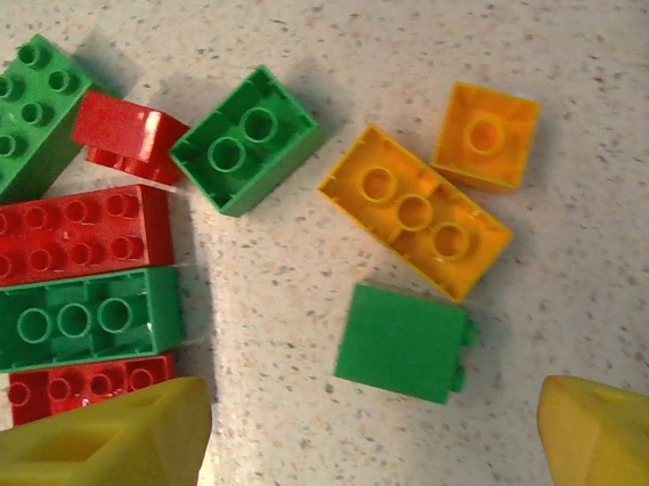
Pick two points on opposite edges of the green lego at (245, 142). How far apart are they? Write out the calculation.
True span ≈ 3.5 cm
Endpoints: (215, 109), (281, 181)
Apparent span = √((281 − 215)² + (181 − 109)²) = 98 px
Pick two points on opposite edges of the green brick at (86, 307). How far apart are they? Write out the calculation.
True span ≈ 3.1 cm
Endpoints: (83, 277), (92, 360)
Apparent span = √((92 − 83)² + (360 − 277)²) = 83 px
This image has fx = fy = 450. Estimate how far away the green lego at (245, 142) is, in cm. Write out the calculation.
Distance from the camera = focal length × true span ÷ apparent span = 450 × 3.5 ÷ 98 = 16.1 cm
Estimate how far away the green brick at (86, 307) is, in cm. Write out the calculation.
Distance from the camera = focal length × true span ÷ apparent span = 450 × 3.1 ÷ 83 = 16.8 cm
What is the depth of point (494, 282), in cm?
17.5
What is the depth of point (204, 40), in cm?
18.8
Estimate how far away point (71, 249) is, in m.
0.164
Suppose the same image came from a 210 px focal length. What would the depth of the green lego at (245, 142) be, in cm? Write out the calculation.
Distance from the camera = focal length × true span ÷ apparent span = 210 × 3.5 ÷ 98 = 7.5 cm
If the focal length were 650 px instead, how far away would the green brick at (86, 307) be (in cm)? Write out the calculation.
Distance from the camera = focal length × true span ÷ apparent span = 650 × 3.1 ÷ 83 = 24.3 cm
